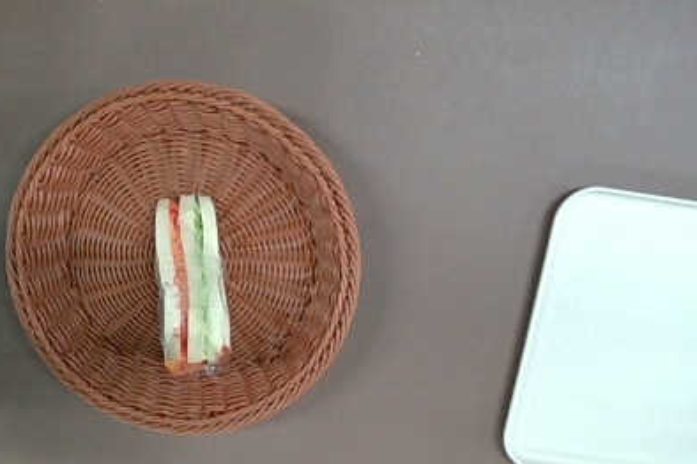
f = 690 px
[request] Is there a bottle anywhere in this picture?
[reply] No, there is no bottle in the picture.
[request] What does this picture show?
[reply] It shows a wrapped sandwich in a round brown woven basket, with part of a pale tray to the right.
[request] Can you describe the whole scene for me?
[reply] A round brown woven basket sits on a plain grayish-brown surface with a wrapped sandwich inside it. On the right, a pale white tray with rounded corners is partly cut off by the edge of the photo.
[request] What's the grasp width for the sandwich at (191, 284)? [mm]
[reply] Around 49 mm across.
